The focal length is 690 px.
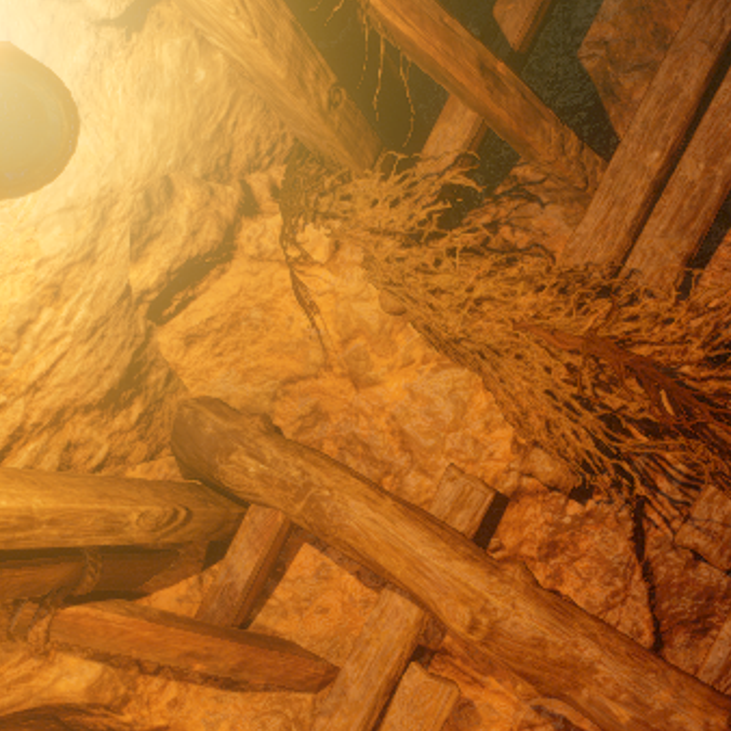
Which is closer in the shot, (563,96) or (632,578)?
(632,578)

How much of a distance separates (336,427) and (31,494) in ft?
4.86

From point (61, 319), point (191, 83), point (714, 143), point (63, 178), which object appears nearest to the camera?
point (63, 178)

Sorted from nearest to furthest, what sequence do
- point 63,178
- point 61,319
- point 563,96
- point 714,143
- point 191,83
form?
point 63,178 < point 61,319 < point 191,83 < point 714,143 < point 563,96

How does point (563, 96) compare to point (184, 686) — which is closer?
point (184, 686)

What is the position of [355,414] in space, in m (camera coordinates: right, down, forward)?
(-0.04, 0.25, 3.35)

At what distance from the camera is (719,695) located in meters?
2.23

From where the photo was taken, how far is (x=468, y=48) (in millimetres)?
2860

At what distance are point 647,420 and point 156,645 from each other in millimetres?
2195

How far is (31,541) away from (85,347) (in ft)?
2.58

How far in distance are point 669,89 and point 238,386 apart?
2.31 metres

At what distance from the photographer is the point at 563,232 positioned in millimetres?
3371

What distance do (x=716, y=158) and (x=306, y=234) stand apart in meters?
1.74

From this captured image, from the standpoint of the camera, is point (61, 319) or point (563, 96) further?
point (563, 96)

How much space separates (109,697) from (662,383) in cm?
253

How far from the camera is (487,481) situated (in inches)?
120

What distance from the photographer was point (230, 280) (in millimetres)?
3144

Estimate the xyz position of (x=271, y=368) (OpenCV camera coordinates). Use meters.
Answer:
(-0.44, 0.04, 3.39)

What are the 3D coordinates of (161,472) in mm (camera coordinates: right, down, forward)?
(-933, 516, 3258)

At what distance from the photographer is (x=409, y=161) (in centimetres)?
349

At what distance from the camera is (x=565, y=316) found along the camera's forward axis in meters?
2.54

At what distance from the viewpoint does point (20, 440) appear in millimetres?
2628

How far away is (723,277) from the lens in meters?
2.90
